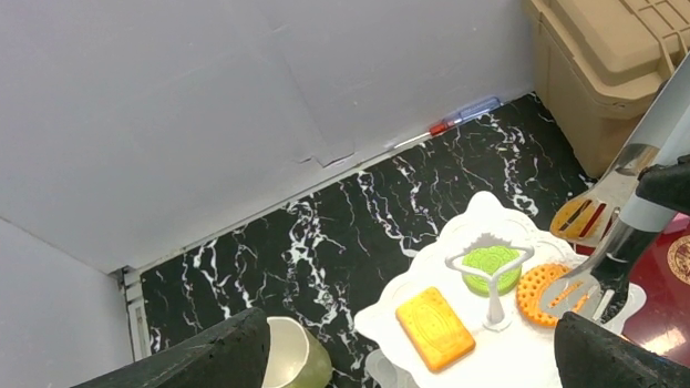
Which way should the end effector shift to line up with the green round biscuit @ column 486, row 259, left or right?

Right

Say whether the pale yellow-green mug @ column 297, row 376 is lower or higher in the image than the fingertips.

Lower

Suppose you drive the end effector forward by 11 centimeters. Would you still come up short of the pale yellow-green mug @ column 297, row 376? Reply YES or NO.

YES

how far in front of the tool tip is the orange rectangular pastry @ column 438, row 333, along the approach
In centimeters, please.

9.1 centimeters

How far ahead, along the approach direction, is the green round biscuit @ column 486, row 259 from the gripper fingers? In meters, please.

0.144 meters

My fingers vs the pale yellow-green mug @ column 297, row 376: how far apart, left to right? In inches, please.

4.8 inches left

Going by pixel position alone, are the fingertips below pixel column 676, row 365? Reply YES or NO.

NO

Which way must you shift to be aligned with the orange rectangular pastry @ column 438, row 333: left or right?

Right

